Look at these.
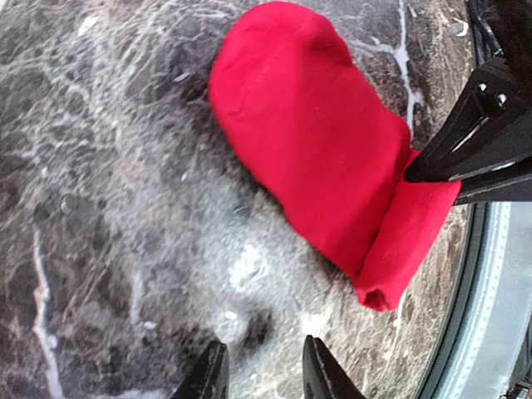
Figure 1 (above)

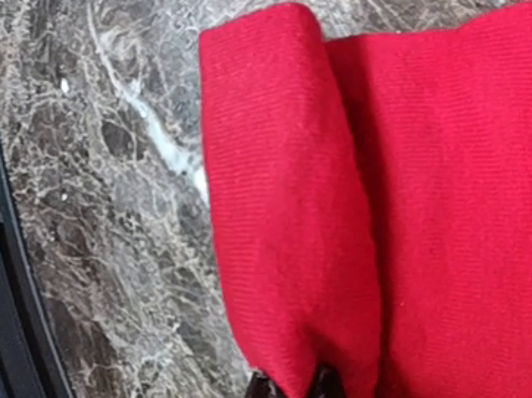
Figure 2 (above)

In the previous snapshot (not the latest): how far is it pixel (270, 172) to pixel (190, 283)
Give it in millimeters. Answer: About 47 millimeters, straight-line.
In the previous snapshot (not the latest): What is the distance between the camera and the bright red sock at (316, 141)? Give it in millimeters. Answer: Somewhere near 105 millimeters.
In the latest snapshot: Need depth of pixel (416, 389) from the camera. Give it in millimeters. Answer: Looks like 77 millimeters.
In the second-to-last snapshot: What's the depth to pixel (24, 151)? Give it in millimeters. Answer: Maybe 67 millimeters.
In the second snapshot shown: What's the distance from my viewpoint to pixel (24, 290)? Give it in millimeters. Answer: That's 155 millimeters.
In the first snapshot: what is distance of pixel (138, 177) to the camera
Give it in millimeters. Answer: 84 millimeters, roughly.
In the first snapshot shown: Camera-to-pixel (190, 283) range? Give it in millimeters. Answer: I'd say 91 millimeters.
